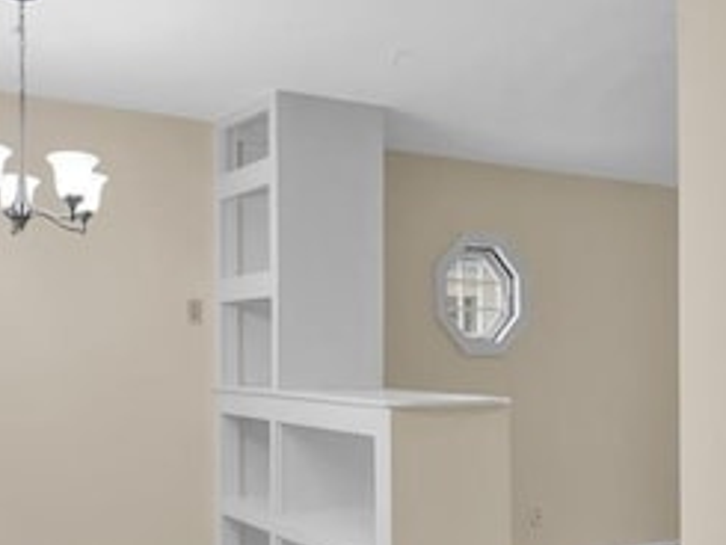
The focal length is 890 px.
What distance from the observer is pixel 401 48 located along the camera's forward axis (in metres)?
3.70

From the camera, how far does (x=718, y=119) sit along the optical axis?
8.85 ft

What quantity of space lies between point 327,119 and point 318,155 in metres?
0.18

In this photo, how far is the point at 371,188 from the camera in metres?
4.46

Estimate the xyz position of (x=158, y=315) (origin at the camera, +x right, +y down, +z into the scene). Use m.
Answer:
(-1.02, 0.22, 4.32)

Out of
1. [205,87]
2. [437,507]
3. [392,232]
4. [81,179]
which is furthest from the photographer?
[392,232]

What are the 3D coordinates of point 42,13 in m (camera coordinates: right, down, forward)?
(-1.13, -0.91, 3.09)

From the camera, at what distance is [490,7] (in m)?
3.34

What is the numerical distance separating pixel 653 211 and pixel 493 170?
4.55 feet

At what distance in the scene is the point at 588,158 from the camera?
5.77 meters

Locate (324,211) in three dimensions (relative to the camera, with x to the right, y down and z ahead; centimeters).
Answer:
(-20, -27, 428)

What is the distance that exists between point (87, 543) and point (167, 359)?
0.97 metres

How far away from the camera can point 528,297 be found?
5912mm

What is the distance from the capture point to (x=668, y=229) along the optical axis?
665cm

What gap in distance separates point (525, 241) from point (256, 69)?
8.76 ft

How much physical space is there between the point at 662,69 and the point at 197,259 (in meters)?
2.23

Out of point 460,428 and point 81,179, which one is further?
point 460,428

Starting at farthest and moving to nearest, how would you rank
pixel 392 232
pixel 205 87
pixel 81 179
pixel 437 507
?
pixel 392 232
pixel 205 87
pixel 437 507
pixel 81 179

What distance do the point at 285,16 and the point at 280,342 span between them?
1.45 meters

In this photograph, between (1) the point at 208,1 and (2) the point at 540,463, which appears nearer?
(1) the point at 208,1

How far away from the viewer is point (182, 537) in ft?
14.1

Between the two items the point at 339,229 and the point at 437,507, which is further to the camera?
the point at 339,229

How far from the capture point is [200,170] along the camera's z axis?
4551 mm
